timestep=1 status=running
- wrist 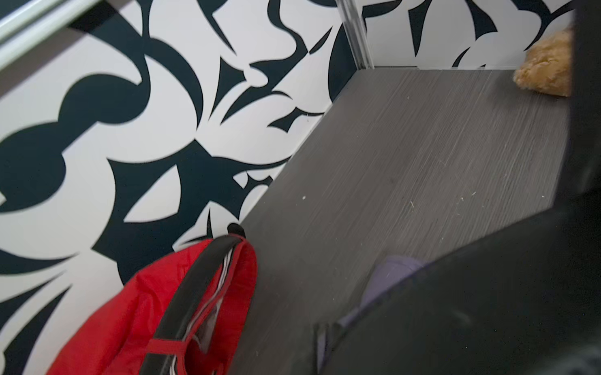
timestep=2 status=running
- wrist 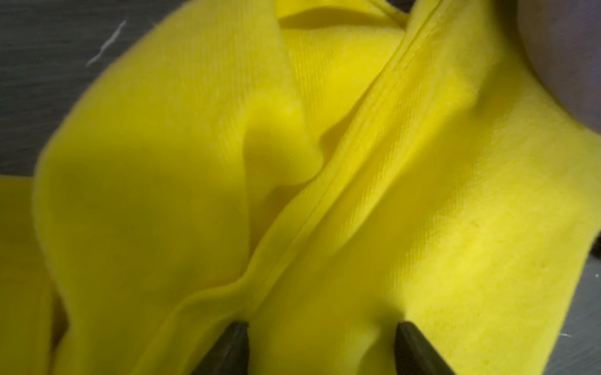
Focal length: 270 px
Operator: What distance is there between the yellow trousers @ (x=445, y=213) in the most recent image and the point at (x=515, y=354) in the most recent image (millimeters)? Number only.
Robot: 64
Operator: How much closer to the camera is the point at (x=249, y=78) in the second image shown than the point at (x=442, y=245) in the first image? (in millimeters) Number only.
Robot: 290
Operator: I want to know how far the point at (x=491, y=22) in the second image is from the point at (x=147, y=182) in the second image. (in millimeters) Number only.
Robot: 131
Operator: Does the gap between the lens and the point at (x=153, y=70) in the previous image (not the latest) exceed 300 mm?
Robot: Yes
